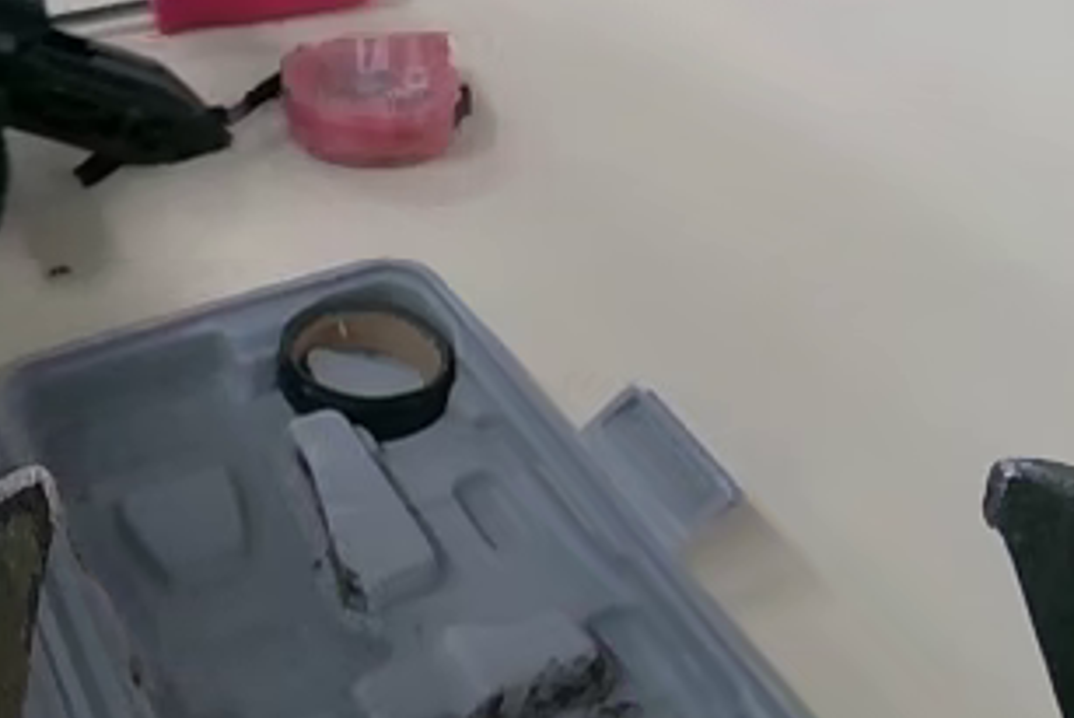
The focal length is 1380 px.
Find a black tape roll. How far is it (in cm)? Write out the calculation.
Pixel: (341, 323)
Endpoints: (281, 336), (451, 393)
Size in the image = sqrt((451 - 281)^2 + (393 - 336)^2) = 179 px
Physical size ≈ 4.5 cm
Distance = focal length * physical size / size in the image = 1380 * 4.5 / 179 = 34.7 cm
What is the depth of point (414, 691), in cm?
28.5
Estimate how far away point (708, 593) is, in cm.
29.8
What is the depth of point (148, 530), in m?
0.313
